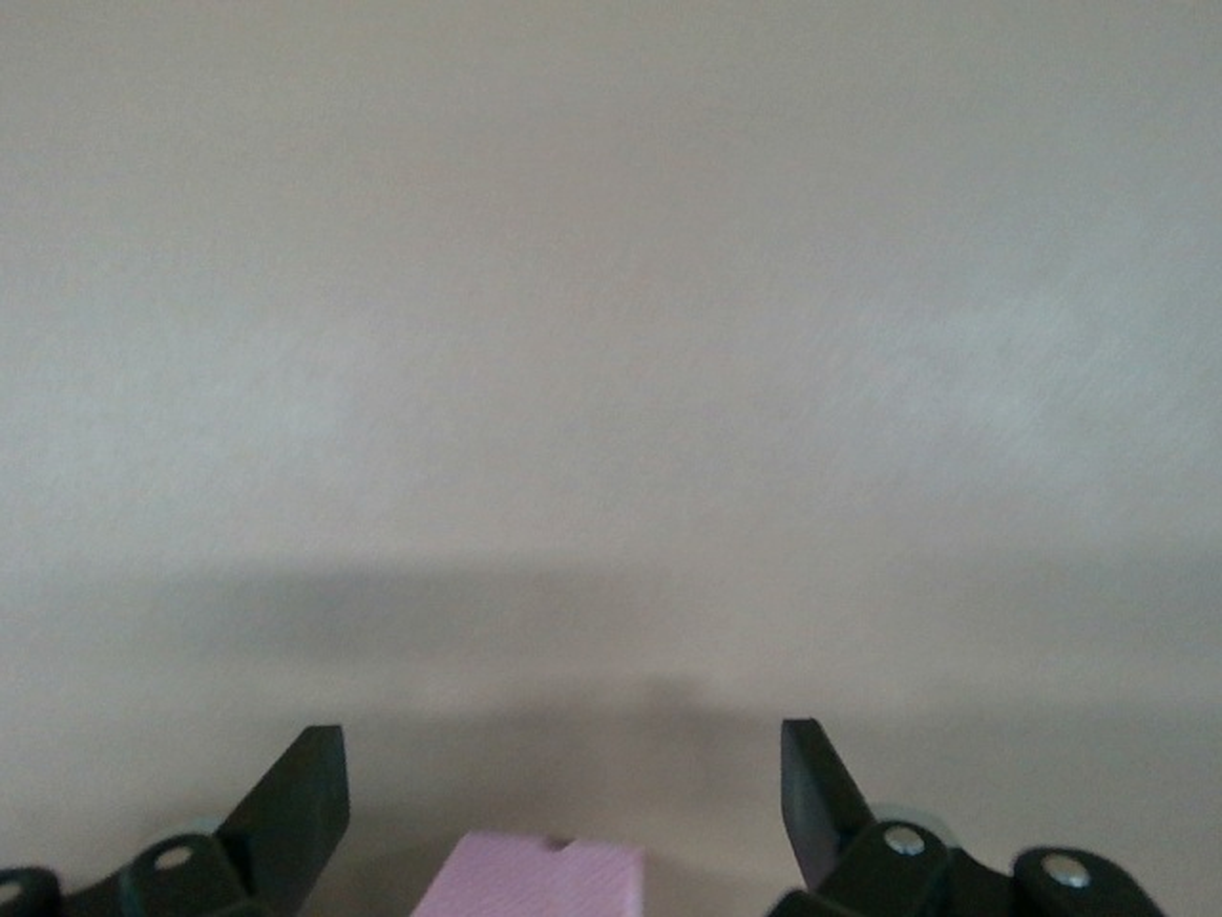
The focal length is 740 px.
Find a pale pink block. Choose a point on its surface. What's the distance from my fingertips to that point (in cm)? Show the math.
Where the fingertips would meet: at (566, 730), depth ≈ 16.4 cm
Pale pink block: at (499, 874), depth ≈ 23.0 cm
Forward = object depth − fingertip depth = 23.0 − 16.4 = 6.6 cm
Right of the fingertips ≈ -2.6 cm
Down from the fingertips ≈ 7.0 cm
Straight-line distance = √(forward² + right² + down²) = √(6.6² + (-2.6)² + 7.0²) = 10.0 cm
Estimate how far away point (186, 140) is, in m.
0.268
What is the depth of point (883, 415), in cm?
23.8
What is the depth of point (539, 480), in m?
0.250
